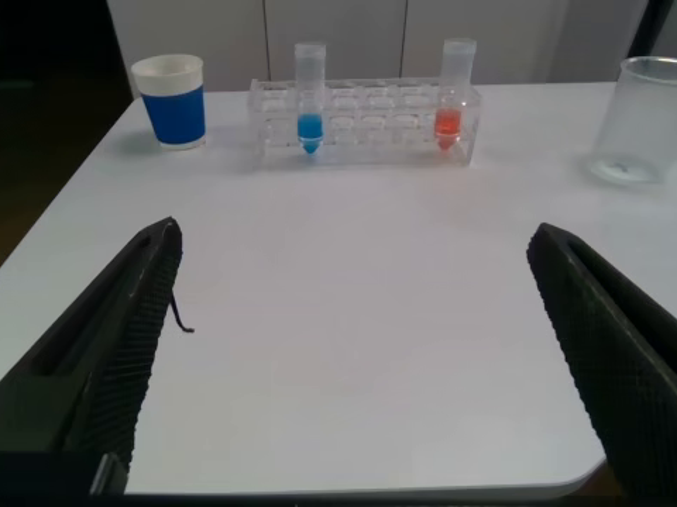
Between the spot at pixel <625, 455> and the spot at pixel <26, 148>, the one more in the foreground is the spot at pixel <625, 455>.
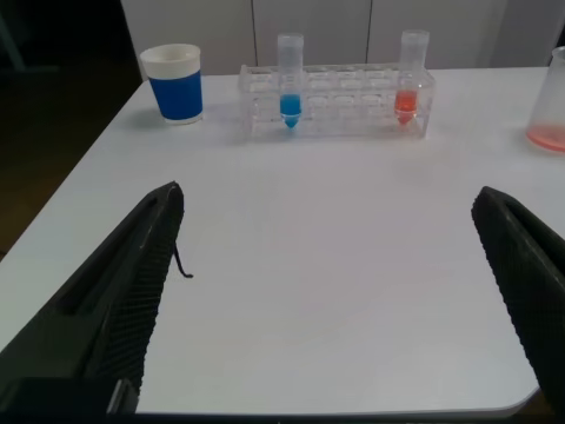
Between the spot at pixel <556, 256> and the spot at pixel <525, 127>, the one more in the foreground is the spot at pixel <556, 256>.
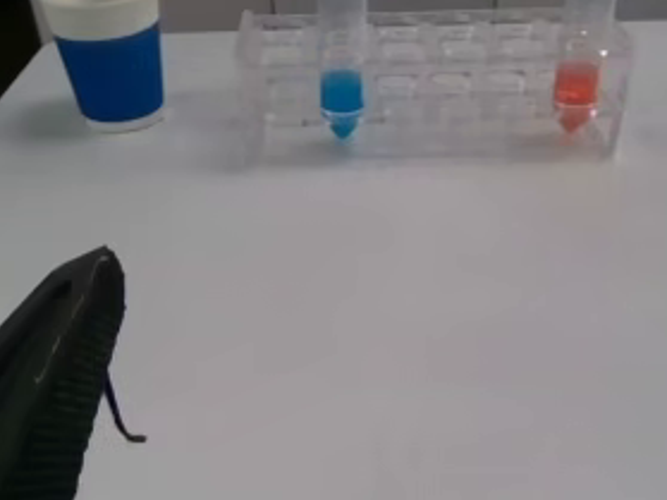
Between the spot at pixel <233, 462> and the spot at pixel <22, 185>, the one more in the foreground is the spot at pixel <233, 462>.
